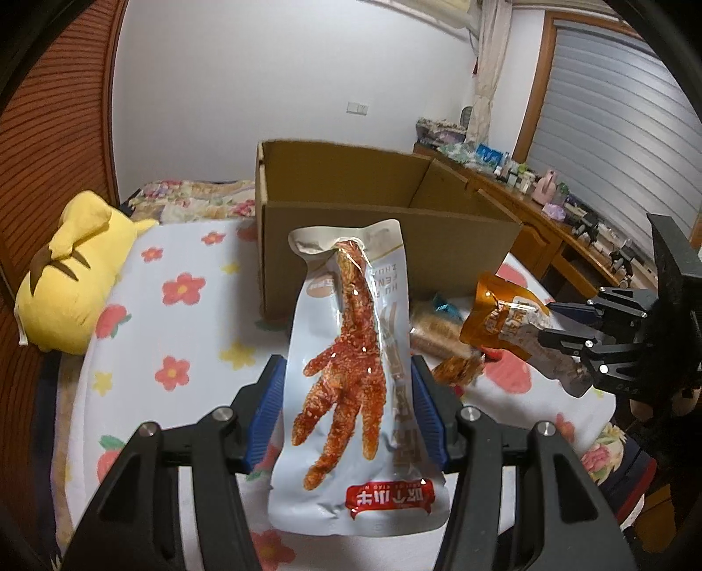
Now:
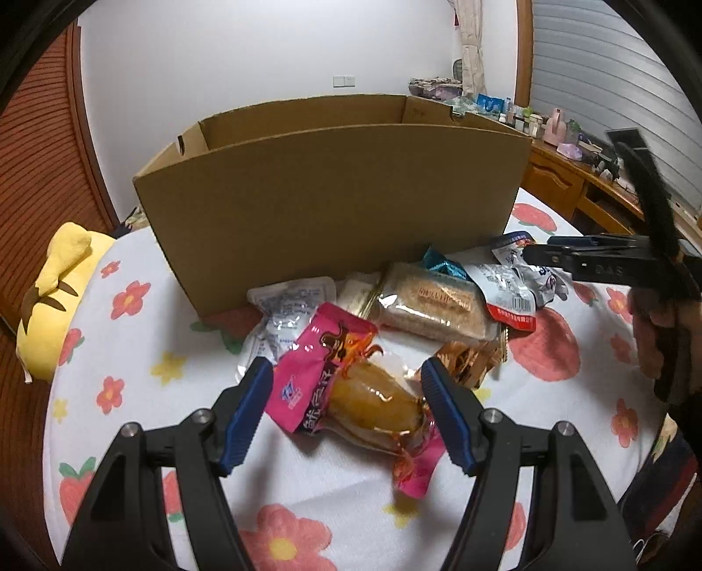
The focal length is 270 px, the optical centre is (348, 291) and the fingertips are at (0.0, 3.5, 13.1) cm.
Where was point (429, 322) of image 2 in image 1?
[436, 344]
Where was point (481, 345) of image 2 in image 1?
[468, 361]
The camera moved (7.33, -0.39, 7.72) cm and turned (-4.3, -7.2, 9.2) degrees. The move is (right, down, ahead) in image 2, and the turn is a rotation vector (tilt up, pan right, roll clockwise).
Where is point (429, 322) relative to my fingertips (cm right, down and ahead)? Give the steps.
Match in image 1: (436, 344)
Lens distortion: too large to triangulate
Depth by eye ≈ 16.9 cm
Right of the camera = (x − centre x) × depth / focal length = (429 − 348) × 16.9 / 270 = 5.1 cm
Down from the camera = (y − centre y) × depth / focal length = (322 − 291) × 16.9 / 270 = 1.9 cm
Offset = (right, down, depth) − fingertips = (5.1, 1.9, 16.9) − (0.0, 3.5, 13.1) = (5.1, -1.6, 3.8) cm
Between the fingers? no
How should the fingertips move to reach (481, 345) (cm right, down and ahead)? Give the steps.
Match in image 1: (468, 361)
Lens distortion: too large to triangulate
Depth by eye ≈ 15.4 cm
Right of the camera ≈ 8.4 cm
Down from the camera ≈ 3.4 cm
Offset = (right, down, depth) − fingertips = (8.4, 3.4, 15.4) − (0.0, 3.5, 13.1) = (8.4, -0.1, 2.3) cm
Between the fingers? no
